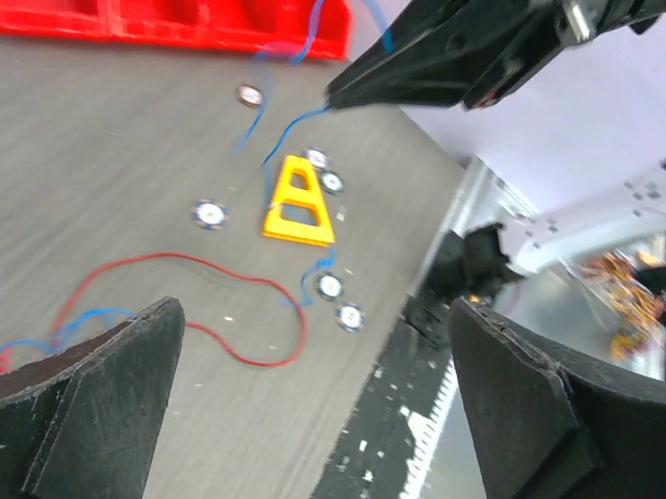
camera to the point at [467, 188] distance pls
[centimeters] 83.5 cm
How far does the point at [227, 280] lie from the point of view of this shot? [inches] 21.2 in
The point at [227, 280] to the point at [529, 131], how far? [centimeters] 59.8 cm
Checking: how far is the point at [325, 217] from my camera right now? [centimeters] 62.6 cm
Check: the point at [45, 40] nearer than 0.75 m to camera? yes
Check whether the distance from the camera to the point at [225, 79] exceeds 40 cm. yes
